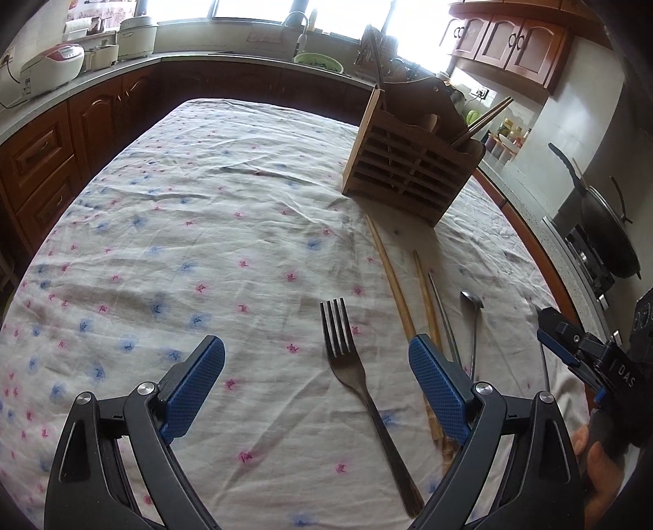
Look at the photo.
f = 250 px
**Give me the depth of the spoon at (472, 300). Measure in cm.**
24.0

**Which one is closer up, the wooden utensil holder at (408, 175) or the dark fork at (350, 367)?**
dark fork

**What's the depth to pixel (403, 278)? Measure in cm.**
23.4

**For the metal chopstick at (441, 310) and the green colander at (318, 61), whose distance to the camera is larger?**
green colander

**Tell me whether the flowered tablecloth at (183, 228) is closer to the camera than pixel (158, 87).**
Yep.

